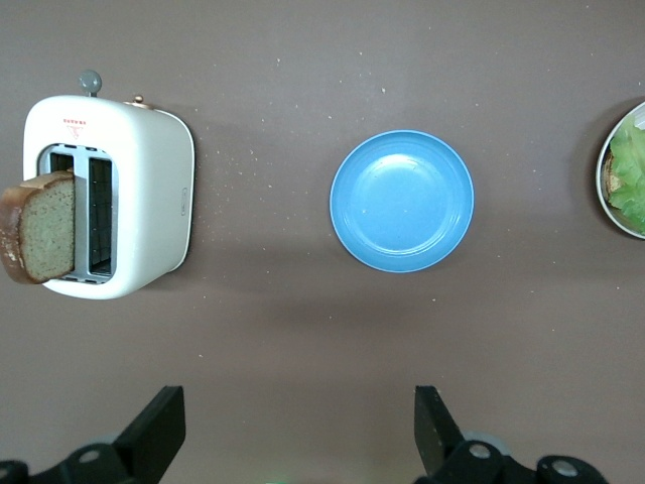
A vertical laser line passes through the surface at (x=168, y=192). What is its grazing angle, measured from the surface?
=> 0°
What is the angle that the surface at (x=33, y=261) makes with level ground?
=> 88°
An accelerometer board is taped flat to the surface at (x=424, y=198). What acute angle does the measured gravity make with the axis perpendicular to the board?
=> 2°
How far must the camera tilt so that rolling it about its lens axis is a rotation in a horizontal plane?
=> 12°
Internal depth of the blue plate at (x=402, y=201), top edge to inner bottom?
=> 0.6 in
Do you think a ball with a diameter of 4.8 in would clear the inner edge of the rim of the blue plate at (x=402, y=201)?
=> Yep
